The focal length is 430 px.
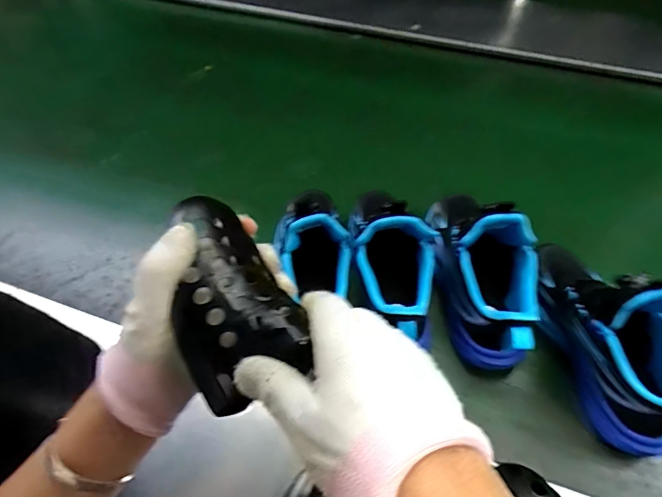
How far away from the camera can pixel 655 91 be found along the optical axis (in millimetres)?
843

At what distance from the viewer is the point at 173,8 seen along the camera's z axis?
1.03 metres

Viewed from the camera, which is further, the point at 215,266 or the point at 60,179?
the point at 60,179

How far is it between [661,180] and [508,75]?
41.6 centimetres

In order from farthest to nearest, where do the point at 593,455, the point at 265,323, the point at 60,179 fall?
1. the point at 60,179
2. the point at 593,455
3. the point at 265,323

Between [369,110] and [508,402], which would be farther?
[369,110]

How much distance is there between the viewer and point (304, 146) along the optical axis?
2.886 ft

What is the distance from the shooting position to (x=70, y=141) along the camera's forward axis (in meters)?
1.00

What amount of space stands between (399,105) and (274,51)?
29.2cm

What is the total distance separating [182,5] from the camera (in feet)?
3.40

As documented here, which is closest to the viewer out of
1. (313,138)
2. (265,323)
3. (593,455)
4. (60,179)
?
(265,323)

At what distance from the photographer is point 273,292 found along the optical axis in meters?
0.25

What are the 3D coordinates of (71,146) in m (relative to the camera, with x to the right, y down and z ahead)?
(-0.606, -0.239, 1.013)

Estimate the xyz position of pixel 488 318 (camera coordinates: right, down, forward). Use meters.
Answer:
(0.163, 0.072, 0.444)

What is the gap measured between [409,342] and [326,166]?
0.74 meters

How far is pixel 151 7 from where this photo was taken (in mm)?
1081

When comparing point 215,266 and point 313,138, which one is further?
point 313,138

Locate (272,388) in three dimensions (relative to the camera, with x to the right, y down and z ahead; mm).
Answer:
(-28, 67, 207)

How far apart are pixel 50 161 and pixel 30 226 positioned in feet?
0.70

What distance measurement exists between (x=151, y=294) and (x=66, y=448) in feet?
0.40

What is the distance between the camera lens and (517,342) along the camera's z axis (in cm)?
41.3

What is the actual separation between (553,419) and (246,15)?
1007 mm

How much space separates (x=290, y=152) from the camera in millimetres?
877
